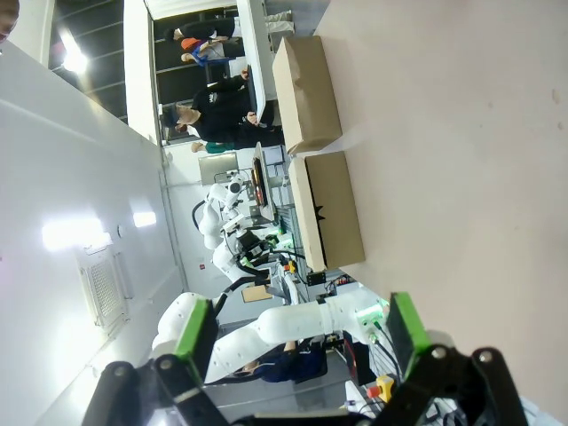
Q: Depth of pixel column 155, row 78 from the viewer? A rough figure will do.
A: Looks like 552 centimetres.
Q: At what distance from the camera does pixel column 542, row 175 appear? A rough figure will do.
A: Looks like 20 centimetres.
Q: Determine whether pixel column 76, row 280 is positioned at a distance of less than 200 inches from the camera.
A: yes
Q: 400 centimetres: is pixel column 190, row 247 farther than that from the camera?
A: yes
